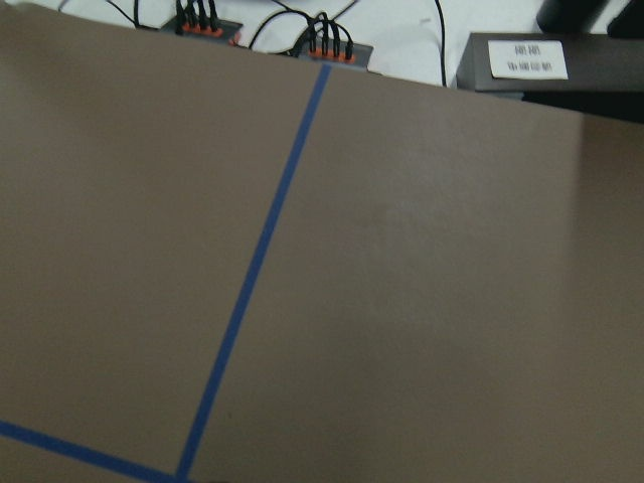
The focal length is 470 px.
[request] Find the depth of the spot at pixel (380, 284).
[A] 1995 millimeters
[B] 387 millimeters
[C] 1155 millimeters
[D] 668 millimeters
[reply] B
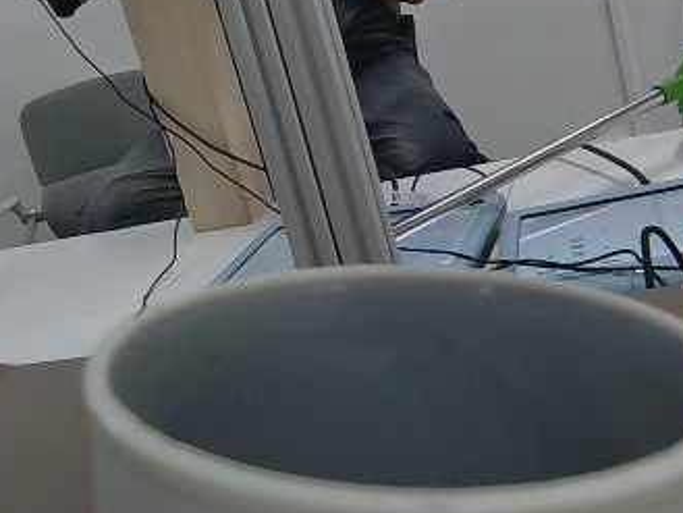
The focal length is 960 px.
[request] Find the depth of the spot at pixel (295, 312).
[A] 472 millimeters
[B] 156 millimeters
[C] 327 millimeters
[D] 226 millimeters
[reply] B
